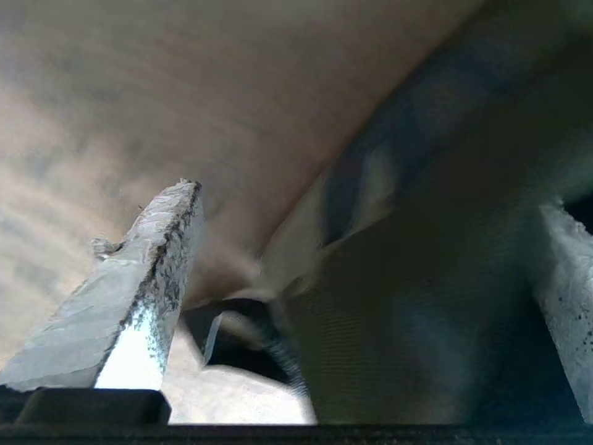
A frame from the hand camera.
**Question:** closer one? pixel [112, 165] / pixel [202, 358]
Reply in plain English.
**Answer:** Of the two, pixel [112, 165] and pixel [202, 358], the one nearest the camera is pixel [112, 165].

**Question:** Tell me how far into the scene pixel [133, 148] sits, measured from the camera. I need it in mm. Reply in plain English.
**Answer:** Relative to the camera, pixel [133, 148] sits at a depth of 172 millimeters.

**Question:** What's the z-distance of pixel [254, 63] from the camera, in mm? Reply in plain English.
**Answer:** The range from the camera to pixel [254, 63] is 161 millimeters.

**Question:** What is the depth value of pixel [41, 133], in mm? Reply in plain English.
**Answer:** Relative to the camera, pixel [41, 133] sits at a depth of 162 millimeters.

